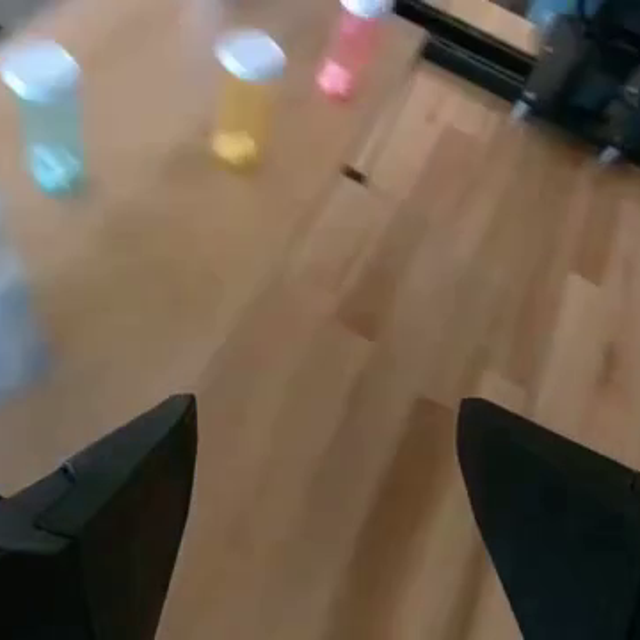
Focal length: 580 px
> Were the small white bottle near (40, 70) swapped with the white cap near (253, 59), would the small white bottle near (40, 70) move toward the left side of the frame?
no
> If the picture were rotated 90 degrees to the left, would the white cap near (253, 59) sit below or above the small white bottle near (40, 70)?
above
